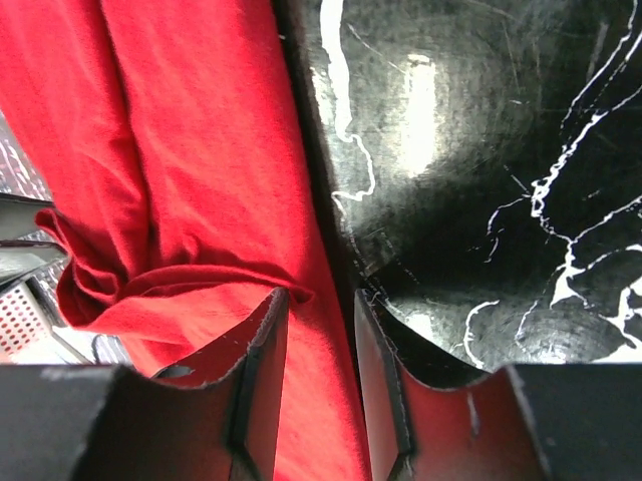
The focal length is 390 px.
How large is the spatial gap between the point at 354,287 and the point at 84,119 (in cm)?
14.7

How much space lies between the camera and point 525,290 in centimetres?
11.0

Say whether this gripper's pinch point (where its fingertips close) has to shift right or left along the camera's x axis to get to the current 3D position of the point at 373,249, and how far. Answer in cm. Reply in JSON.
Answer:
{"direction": "right", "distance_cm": 1.9}

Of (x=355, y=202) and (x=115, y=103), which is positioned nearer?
(x=355, y=202)

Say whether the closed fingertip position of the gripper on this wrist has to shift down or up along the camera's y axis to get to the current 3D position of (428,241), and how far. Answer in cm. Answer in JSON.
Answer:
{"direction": "up", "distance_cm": 2.1}

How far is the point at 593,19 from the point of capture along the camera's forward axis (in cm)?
7.5

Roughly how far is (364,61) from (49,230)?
0.818 feet

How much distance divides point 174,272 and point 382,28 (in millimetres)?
142

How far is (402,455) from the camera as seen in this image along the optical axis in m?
0.065

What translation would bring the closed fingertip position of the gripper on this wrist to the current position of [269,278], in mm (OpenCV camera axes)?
(-20, -6, 8)

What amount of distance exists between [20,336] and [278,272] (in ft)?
2.054

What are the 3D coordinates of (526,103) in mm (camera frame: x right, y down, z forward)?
(46, -32, 88)

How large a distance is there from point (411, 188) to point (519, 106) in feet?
0.119

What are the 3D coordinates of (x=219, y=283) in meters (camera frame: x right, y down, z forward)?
(-0.047, 0.017, 0.174)

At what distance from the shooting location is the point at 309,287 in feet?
0.488

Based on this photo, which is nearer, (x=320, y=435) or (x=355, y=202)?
(x=355, y=202)

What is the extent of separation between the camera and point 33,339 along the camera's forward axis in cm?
60.5

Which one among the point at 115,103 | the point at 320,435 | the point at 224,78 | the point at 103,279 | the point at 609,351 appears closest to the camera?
the point at 609,351

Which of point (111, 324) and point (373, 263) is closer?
point (373, 263)

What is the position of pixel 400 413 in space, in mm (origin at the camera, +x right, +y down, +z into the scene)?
(13, 28, 65)

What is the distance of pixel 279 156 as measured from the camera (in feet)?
0.424

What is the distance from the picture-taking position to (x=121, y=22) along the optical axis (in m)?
0.146

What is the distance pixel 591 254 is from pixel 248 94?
0.349 ft

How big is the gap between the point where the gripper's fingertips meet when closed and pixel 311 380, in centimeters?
4.6

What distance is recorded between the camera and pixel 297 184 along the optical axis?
0.132 m

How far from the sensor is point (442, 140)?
4.09 inches

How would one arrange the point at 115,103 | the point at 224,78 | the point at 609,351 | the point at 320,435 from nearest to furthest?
the point at 609,351, the point at 224,78, the point at 115,103, the point at 320,435
